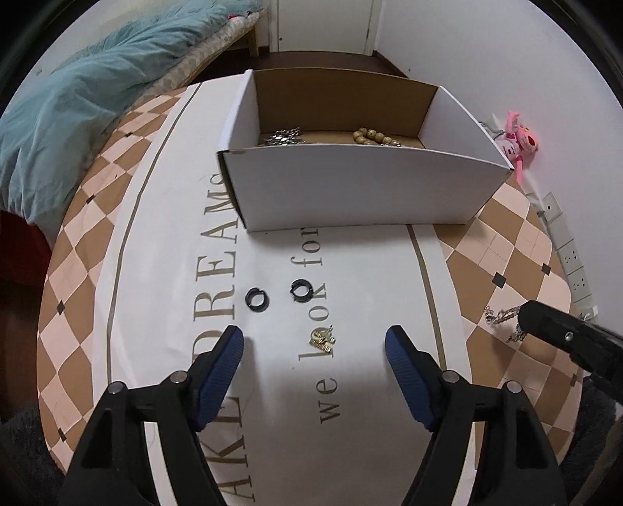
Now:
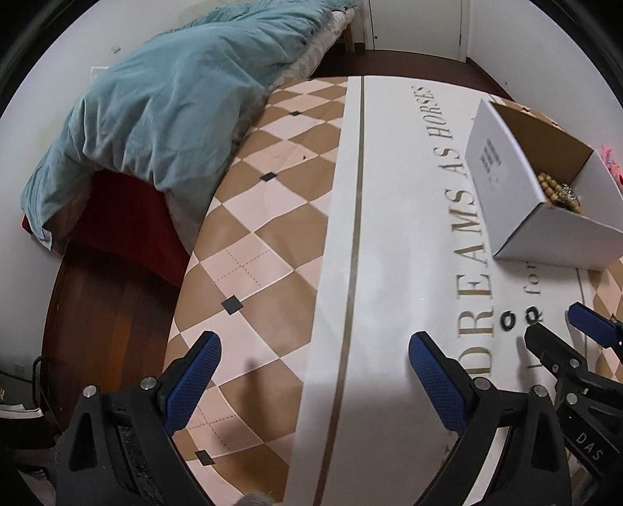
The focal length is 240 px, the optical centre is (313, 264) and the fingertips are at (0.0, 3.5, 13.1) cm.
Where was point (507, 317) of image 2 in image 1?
[257, 295]
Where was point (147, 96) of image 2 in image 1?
[18, 147]
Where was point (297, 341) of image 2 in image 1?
[87, 330]
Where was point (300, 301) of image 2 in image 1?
[88, 297]
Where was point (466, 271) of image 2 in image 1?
[209, 252]
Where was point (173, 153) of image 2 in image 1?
[33, 192]
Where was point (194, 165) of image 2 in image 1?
[47, 200]
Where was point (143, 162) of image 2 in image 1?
[18, 202]
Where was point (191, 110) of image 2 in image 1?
[44, 153]
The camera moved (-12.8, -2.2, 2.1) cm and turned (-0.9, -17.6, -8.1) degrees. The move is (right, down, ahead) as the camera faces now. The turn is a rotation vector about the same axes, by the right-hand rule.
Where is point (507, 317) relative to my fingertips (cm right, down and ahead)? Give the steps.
Match in image 1: (257, 295)
Lens distortion: too large to triangulate
Depth by eye ≈ 12.4 cm
Right of the camera ≈ 13.7 cm
Down from the camera ≈ 3.7 cm
Offset = (right, down, depth) − fingertips = (13.7, 3.7, 12.4) − (0.0, 3.5, 13.1) = (13.7, 0.2, -0.7) cm
Between the fingers? no
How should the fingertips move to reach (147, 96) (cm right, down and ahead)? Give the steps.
Match in image 1: (18, 147)
Lens distortion: too large to triangulate
Depth by eye ≈ 14.8 cm
Right of the camera ≈ -16.3 cm
Down from the camera ≈ -16.6 cm
Offset = (right, down, depth) − fingertips = (-16.3, -16.6, 14.8) − (0.0, 3.5, 13.1) = (-16.3, -20.1, 1.7) cm
Between the fingers? no
